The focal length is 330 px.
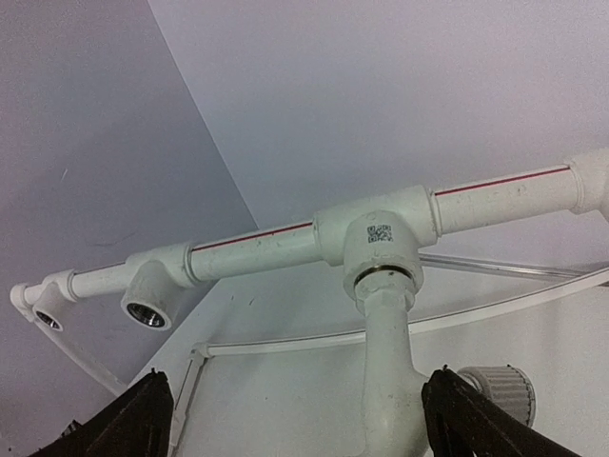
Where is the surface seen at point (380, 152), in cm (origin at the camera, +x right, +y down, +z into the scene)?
(16.0, -14.8, 61.0)

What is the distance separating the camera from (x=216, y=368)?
630mm

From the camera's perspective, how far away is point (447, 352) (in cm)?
47.9

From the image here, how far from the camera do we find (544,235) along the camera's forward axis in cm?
49.6

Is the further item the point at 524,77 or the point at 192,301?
the point at 192,301

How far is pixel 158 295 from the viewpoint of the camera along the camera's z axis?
0.639ft

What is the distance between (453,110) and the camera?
1.551ft

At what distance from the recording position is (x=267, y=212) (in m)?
0.95

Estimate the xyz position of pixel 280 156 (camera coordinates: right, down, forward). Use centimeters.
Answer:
(-4.1, -17.3, 76.8)

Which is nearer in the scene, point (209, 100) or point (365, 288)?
point (365, 288)

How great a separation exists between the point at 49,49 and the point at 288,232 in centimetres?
69.7

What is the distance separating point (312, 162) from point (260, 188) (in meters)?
0.22

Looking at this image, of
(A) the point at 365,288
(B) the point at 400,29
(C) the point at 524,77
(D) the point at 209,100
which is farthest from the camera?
(D) the point at 209,100

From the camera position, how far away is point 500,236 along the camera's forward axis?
1.842 ft

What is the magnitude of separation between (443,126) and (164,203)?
0.64 meters

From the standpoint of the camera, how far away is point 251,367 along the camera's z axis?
1.981 feet

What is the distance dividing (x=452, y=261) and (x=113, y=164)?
2.533 ft

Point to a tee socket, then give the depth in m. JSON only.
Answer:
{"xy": [381, 224], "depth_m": 0.154}

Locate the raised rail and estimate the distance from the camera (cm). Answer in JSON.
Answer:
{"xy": [252, 248], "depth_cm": 19.3}

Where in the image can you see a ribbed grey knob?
(502,387)
